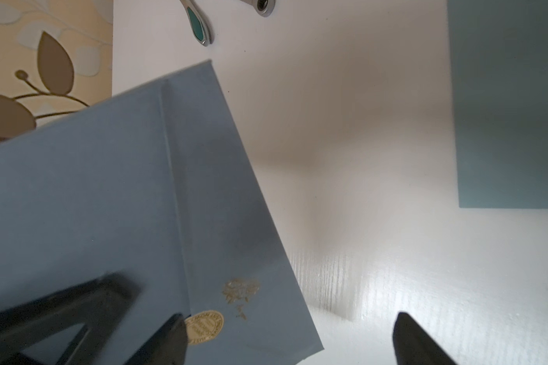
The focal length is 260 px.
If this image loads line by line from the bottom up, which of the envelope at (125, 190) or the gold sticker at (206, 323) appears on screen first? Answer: The gold sticker
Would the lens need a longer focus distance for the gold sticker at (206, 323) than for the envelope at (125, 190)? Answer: Yes
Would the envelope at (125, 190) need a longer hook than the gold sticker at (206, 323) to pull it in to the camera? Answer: No
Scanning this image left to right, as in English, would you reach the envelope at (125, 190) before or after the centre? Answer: Before
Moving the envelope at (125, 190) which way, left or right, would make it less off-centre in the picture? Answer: Right
